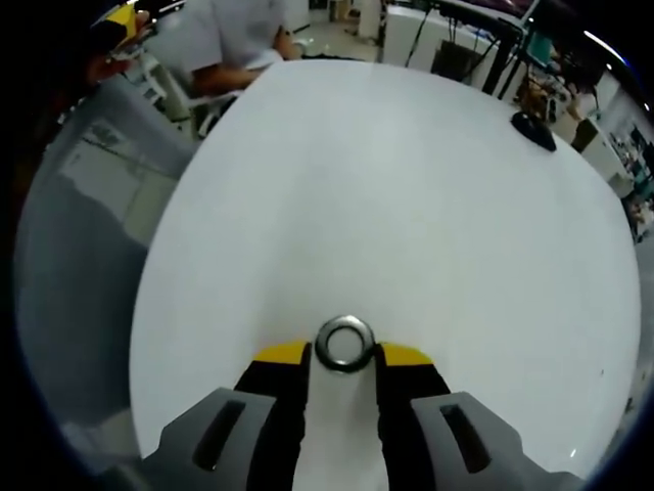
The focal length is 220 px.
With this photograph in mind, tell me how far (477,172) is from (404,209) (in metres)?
0.10

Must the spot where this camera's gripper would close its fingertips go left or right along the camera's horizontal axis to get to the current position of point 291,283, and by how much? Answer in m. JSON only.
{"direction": "left", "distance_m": 0.031}

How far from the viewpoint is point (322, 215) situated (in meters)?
0.15

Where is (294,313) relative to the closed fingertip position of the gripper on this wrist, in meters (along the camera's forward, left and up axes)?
(0.004, 0.029, 0.022)

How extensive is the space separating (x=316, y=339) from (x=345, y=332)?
1.8cm

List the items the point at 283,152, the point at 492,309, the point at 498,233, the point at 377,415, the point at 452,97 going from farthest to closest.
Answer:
the point at 452,97 → the point at 283,152 → the point at 498,233 → the point at 492,309 → the point at 377,415

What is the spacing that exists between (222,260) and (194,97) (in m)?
0.72

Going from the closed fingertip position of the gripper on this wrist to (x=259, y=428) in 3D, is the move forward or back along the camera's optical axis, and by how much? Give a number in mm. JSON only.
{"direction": "back", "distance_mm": 81}

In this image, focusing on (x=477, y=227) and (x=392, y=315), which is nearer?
(x=392, y=315)

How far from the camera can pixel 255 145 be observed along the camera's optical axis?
0.18 meters

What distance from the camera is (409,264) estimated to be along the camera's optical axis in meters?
0.14

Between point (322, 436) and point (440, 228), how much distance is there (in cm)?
16.7

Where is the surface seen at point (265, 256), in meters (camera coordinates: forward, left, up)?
(0.144, 0.048, -0.004)

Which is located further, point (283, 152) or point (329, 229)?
point (283, 152)

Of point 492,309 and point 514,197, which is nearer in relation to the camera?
point 492,309

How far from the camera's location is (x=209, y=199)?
0.16 m

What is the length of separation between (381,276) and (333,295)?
0.03m

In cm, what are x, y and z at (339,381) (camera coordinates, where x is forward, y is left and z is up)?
(11.4, -0.3, -7.9)

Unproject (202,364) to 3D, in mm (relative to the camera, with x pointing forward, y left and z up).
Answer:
(116, 92, -80)

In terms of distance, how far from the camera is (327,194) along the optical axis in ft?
0.53

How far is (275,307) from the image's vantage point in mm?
132

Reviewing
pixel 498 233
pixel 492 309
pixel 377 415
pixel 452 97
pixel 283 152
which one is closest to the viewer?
pixel 377 415

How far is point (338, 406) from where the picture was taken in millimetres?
108

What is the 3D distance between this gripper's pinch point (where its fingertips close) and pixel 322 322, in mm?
21

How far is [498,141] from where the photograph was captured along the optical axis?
0.19 metres

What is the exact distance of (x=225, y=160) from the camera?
18.1 cm

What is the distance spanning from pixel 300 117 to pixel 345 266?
0.17m
